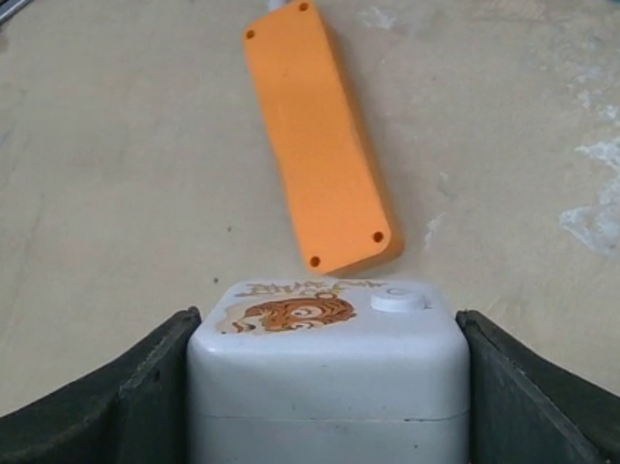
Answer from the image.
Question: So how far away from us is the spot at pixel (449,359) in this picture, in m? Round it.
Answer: 0.12 m.

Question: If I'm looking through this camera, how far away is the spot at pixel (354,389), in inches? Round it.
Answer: Close to 5 in.

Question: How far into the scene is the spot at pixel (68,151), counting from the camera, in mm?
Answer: Somewhere near 460 mm.

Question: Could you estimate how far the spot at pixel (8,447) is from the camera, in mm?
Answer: 69 mm, roughly.

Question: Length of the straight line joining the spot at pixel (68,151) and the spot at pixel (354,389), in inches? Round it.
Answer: The distance is about 15 in.

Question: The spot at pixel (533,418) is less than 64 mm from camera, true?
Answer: no

